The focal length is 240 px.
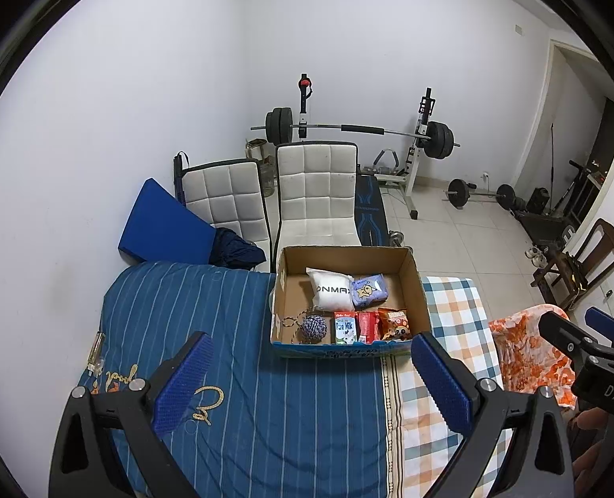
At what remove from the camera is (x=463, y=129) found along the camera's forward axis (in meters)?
1.75

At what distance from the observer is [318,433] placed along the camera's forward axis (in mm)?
383

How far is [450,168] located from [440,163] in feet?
0.47

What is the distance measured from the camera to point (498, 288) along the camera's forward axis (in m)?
1.41

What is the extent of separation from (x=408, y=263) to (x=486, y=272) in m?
1.50

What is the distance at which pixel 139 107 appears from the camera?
591mm

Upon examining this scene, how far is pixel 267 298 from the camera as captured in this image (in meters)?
0.62

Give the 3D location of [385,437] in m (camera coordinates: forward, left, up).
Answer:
(0.368, -0.162, -0.389)

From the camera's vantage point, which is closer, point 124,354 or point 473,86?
point 124,354

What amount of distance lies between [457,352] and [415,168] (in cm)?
180.4

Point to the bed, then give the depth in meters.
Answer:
(250, 409), 0.419 meters

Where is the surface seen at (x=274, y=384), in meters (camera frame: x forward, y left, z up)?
(0.461, 0.071, -0.292)

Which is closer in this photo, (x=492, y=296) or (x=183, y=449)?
(x=183, y=449)

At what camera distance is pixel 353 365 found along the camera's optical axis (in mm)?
489

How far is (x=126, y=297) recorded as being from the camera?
53.9 cm

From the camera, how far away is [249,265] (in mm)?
1040

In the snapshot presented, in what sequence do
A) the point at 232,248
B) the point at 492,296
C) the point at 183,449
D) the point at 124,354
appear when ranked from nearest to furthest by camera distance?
the point at 183,449 → the point at 124,354 → the point at 232,248 → the point at 492,296

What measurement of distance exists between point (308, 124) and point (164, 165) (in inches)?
48.69
